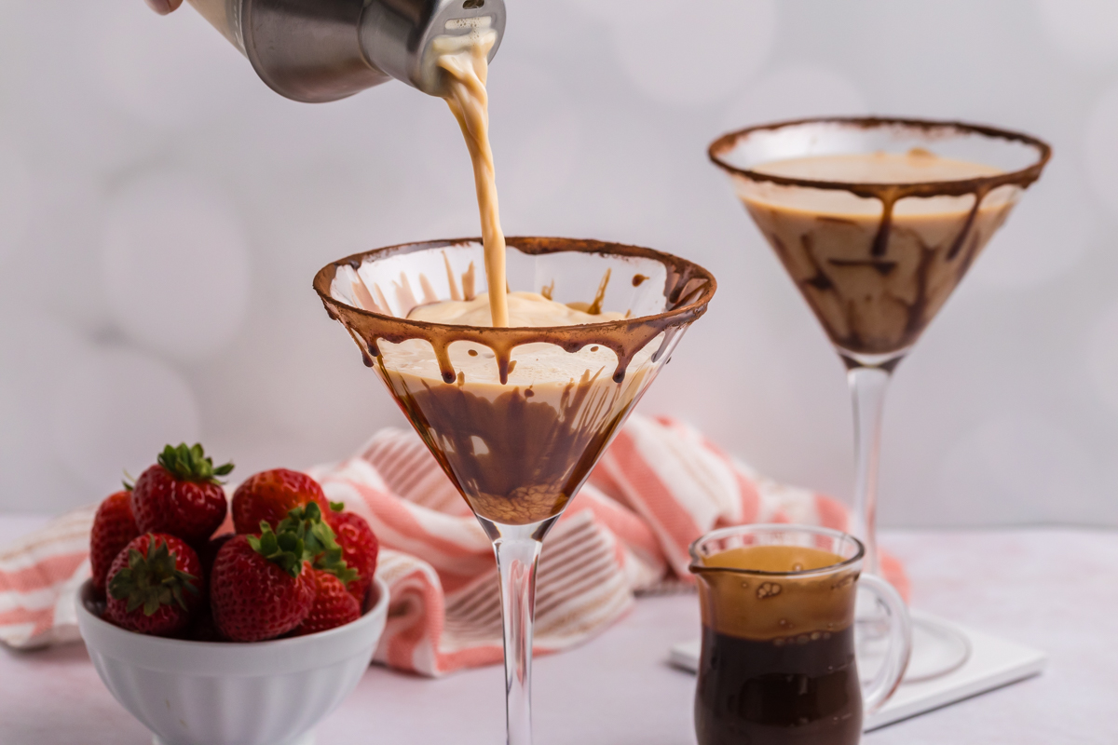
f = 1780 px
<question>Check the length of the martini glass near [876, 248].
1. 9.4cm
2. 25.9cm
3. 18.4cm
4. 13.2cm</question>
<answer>3</answer>
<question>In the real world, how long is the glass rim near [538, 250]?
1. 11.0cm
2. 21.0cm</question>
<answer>1</answer>
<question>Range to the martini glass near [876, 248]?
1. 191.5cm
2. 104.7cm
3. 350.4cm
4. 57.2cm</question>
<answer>4</answer>
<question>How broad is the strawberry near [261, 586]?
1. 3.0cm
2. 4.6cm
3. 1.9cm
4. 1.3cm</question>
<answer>1</answer>
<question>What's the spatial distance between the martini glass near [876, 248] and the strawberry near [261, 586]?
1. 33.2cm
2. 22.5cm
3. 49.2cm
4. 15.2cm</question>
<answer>2</answer>
